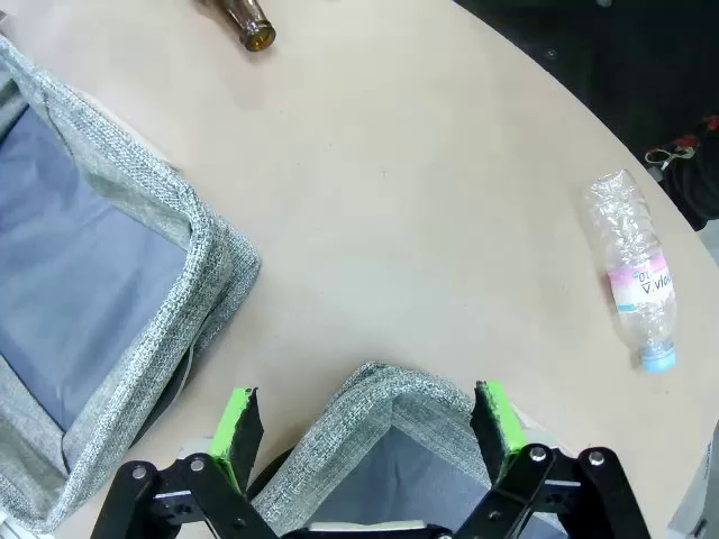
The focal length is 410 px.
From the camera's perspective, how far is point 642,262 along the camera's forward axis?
26.4 centimetres

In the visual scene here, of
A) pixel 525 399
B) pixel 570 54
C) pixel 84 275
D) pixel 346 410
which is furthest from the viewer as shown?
pixel 570 54

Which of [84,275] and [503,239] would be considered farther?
[503,239]

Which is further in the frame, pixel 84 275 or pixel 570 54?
pixel 570 54

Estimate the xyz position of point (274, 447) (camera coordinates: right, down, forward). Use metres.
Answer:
(-0.058, 0.114, 0.253)

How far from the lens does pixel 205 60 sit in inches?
11.23

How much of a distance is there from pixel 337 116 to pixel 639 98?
12.61 inches

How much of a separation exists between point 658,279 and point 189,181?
1.191ft

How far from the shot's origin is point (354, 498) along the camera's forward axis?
250mm

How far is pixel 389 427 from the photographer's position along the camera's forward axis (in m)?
0.26

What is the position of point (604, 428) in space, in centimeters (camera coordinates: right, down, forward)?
(21.0, 13.0, 28.8)

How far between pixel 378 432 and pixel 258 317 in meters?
0.11

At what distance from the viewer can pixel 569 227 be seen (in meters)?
0.31

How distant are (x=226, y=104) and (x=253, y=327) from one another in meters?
0.17

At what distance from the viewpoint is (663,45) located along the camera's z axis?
0.26 meters

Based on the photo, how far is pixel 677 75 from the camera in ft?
0.90

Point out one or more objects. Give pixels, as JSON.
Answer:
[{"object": "clear plastic bottle", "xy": [637, 273]}]

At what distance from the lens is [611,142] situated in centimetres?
33.3
